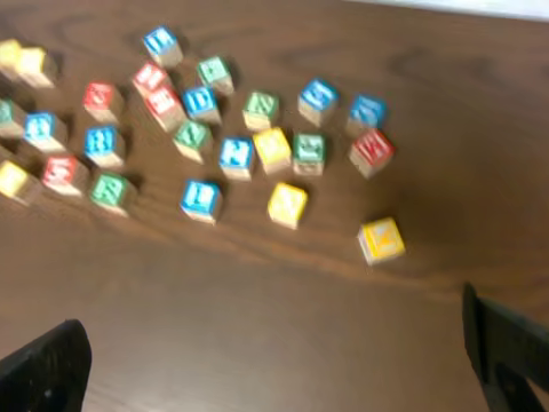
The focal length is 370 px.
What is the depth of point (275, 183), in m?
0.40
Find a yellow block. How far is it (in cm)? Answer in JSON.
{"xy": [9, 177], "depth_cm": 39.1}
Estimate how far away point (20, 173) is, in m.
0.39
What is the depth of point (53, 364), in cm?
8.1
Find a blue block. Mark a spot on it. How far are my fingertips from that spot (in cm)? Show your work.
Where the fingertips would meet: at (263, 340), depth: about 9.5 cm
Blue block: at (367, 112), depth: about 38.4 cm
Ahead = object depth - fingertip depth = 38.4 - 9.5 = 28.9 cm
Right of the fingertips: about 10.8 cm
Down from the fingertips: about -13.0 cm
Total distance = sqrt(ahead^2 + right^2 + down^2) = sqrt(28.9^2 + 10.8^2 + (-13.0)^2) = 33.5 cm
